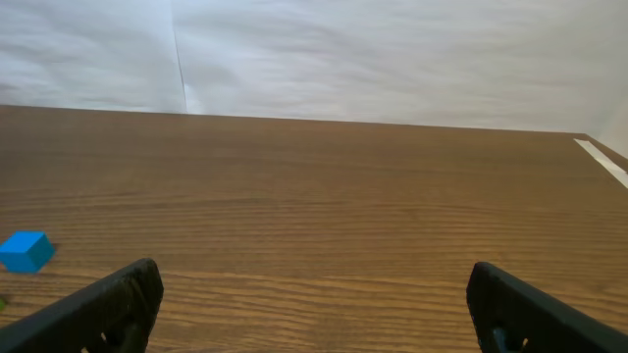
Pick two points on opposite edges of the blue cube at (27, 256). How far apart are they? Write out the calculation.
True span ≈ 3.8 cm
Opposite edges: (27, 231), (27, 273)
Span in the image = 273 - 231 = 42 px
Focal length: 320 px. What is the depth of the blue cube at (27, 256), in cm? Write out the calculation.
Distance from the camera = focal length * true span / span in the image = 320 * 3.8 / 42 = 29.0 cm
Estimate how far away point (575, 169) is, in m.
0.53
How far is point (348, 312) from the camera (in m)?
0.28
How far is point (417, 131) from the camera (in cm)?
62.8
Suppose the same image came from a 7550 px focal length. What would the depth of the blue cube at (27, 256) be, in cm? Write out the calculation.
Distance from the camera = focal length * true span / span in the image = 7550 * 3.8 / 42 = 683.1 cm
